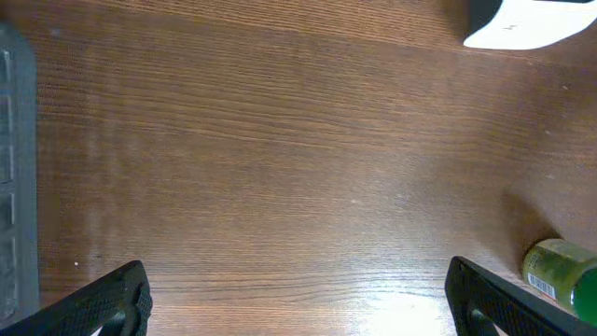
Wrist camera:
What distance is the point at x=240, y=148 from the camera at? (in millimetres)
291 millimetres

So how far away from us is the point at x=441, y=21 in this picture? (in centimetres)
29.5 centimetres

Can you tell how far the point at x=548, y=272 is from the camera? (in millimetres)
315 millimetres

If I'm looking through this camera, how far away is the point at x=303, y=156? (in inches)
11.8 inches

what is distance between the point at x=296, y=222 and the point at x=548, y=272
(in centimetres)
27.0 centimetres

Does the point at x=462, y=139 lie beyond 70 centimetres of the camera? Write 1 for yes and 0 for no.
0

